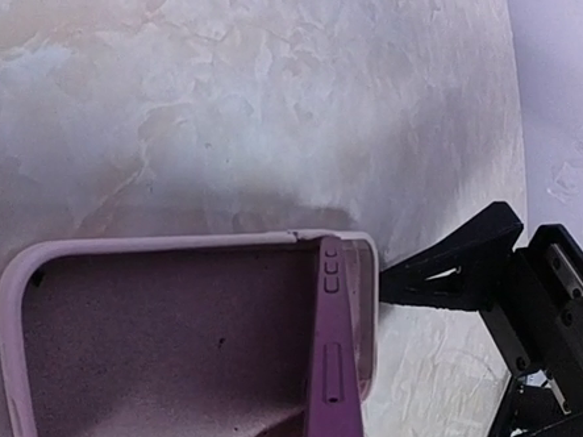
farther one between the purple phone at [336, 395] and the pink phone case at [154, 382]	the pink phone case
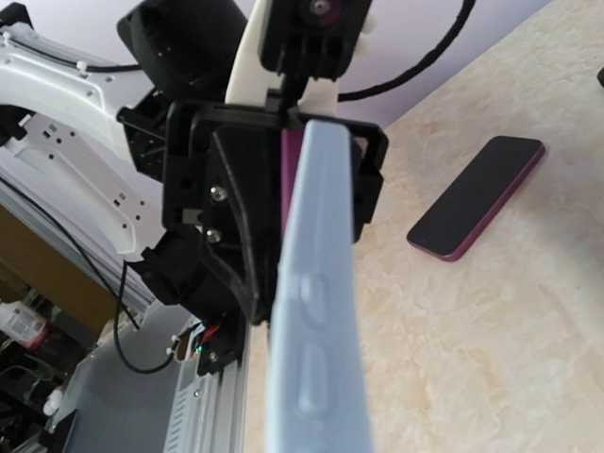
farther one between the surface at [140, 322] and the surface at [320, 28]	the surface at [140, 322]
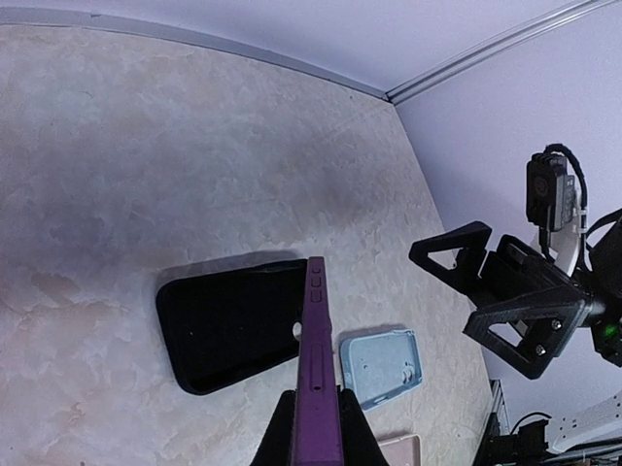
farther one between the surface at [395, 206] and the phone at [315, 368]	the surface at [395, 206]
